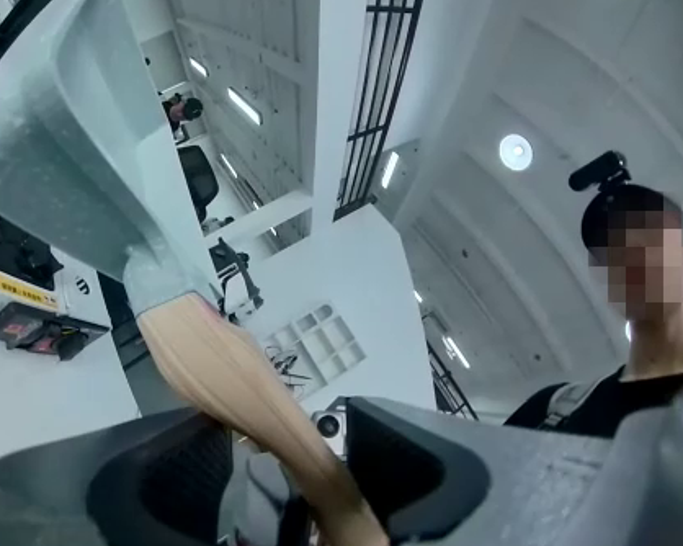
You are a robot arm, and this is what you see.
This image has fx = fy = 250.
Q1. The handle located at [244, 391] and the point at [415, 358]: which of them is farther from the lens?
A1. The point at [415, 358]

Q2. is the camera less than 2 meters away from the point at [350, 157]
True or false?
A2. False

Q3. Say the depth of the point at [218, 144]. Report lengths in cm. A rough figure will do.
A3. ~431 centimeters

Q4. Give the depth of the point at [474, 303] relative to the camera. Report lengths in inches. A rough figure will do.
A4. ~193 inches

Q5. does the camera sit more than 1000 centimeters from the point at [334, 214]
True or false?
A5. False

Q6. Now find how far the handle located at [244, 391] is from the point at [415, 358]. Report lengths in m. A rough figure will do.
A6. ~3.67 meters

